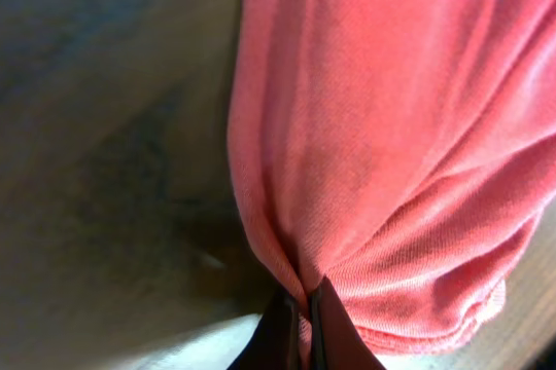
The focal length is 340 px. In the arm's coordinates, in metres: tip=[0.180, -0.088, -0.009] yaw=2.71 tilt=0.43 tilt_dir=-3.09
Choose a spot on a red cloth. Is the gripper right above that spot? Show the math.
Red cloth: pixel (425, 108)
Going straight down, the gripper lands at: (292, 292)
Error right in the image ≈ 0.044 m
Error up in the image ≈ 0.055 m
Image right, in the arm's axes = (cos(yaw), sin(yaw)) = (cos(2.71), sin(2.71)) = (-0.908, 0.418)
Image up, in the arm's axes = (-sin(yaw), cos(yaw)) = (-0.418, -0.908)
Move = error right × image right + error up × image up = 0.044 × (-0.908, 0.418) + 0.055 × (-0.418, -0.908) = (-0.063, -0.032) m
Target = tip + move = (0.180, -0.088) + (-0.063, -0.032) = (0.117, -0.120) m
Distance to move = √((-0.063)² + (-0.032)²) = 0.071 m
Lined up (within 0.02 m)? 0.071 ≥ 0.02, so no
